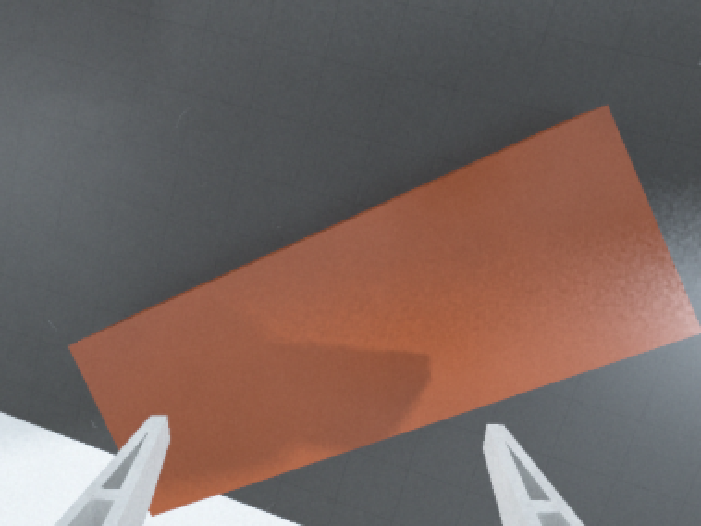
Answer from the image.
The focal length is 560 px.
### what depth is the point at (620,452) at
16.3 cm

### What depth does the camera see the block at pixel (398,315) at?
13.8 cm

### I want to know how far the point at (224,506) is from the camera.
18.9 cm

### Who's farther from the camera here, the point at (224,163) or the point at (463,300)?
the point at (224,163)

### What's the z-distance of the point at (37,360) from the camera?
19.0 cm

